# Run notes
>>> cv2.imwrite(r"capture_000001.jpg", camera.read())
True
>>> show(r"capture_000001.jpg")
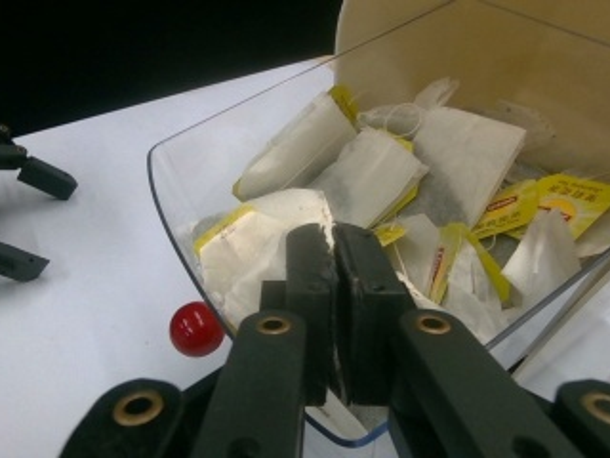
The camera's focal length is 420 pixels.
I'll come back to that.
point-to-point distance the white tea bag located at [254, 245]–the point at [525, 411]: 10.6 centimetres.
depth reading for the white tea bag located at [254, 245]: 14.5 centimetres.
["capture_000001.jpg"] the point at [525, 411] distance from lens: 5.1 centimetres.
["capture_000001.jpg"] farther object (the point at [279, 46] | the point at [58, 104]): The point at [279, 46].
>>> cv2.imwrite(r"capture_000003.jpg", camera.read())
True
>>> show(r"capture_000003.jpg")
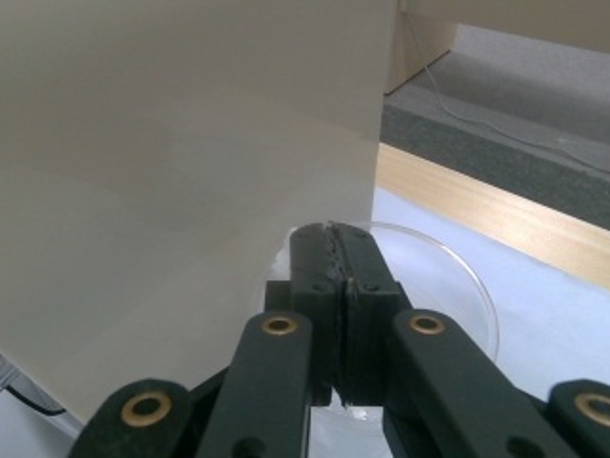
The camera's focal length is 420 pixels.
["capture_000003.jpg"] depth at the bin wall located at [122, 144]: 9.0 centimetres.
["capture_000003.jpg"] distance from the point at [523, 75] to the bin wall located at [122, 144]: 208.4 centimetres.
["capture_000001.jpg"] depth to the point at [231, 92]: 47.6 centimetres.
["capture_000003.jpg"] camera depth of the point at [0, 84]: 6.6 centimetres.
